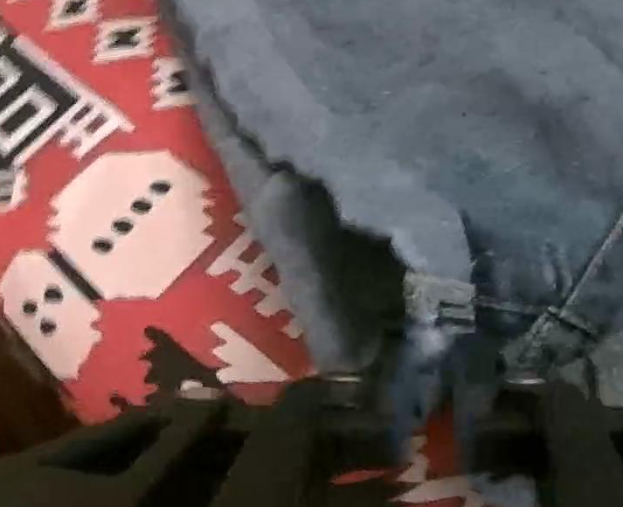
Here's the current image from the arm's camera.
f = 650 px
Q: Depth of the point at x=297, y=430 from the viewer? Measure in mm. A rough figure will do.
A: Around 84 millimeters.
Q: What's the distance from my viewpoint to the point at x=224, y=306? Measure in mm. A rough figure will do.
A: Around 206 millimeters.
Q: How much more distant from the viewpoint is the point at x=248, y=15 than the point at x=226, y=283? Measure in mm. A rough figure will do.
A: Around 48 millimeters.
Q: distance from camera to the point at x=100, y=479? Measure in mm. A rough figure will do.
A: Around 72 millimeters.
Q: How far from the camera would you say the point at x=591, y=32 is? Measure in mm. A rough figure will do.
A: Around 237 millimeters.
